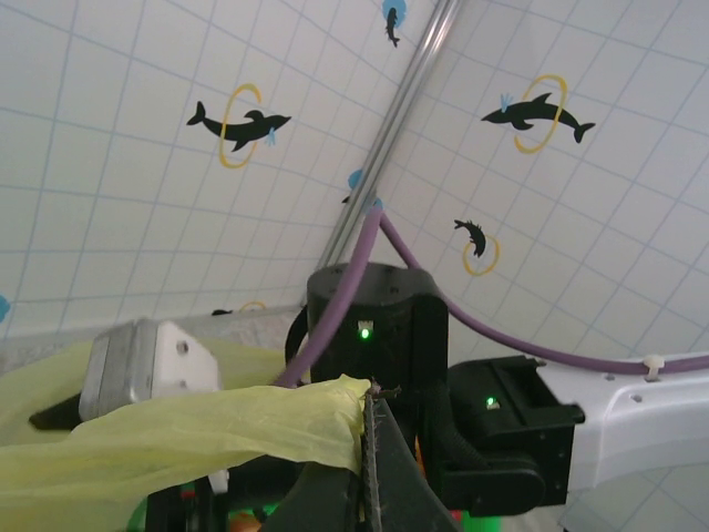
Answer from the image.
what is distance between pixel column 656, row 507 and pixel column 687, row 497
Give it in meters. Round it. Looks like 0.05 meters.
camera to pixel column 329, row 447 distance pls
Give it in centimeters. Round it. That's 7 centimeters.
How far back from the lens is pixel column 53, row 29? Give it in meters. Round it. 0.43 meters or so.
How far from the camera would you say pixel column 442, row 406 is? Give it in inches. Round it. 9 inches.
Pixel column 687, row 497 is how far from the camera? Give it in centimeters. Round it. Pixel column 687, row 497 sits about 65 centimeters away.
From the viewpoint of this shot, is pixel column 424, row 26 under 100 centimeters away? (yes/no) yes
